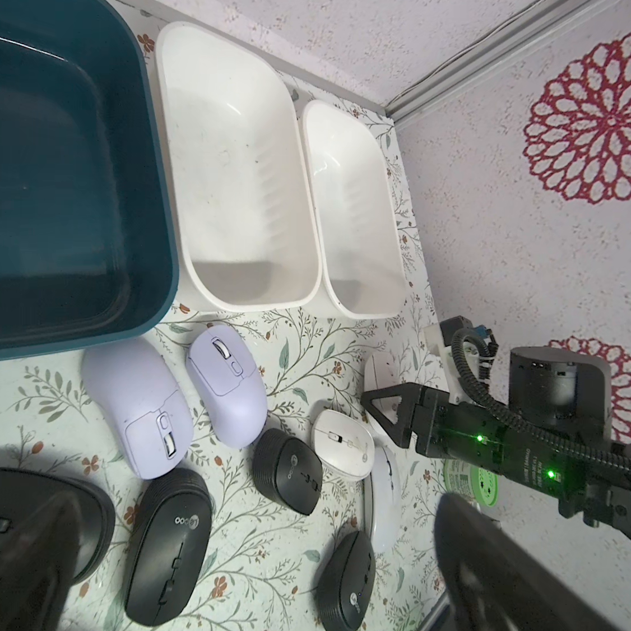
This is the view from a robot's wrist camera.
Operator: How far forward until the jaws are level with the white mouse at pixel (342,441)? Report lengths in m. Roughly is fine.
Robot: 0.25
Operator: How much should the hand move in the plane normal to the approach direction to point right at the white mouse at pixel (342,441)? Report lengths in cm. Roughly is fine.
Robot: 9 right / 24 down
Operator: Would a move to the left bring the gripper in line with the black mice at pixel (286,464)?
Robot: No
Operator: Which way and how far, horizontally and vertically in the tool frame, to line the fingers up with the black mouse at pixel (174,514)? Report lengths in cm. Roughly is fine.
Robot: 7 left / 17 down
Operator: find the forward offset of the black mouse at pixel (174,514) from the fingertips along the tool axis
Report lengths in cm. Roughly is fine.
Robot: 12
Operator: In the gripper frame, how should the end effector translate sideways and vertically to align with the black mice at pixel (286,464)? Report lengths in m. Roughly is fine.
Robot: 0.02 right / 0.20 down
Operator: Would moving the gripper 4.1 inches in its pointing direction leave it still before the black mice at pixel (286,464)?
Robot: Yes
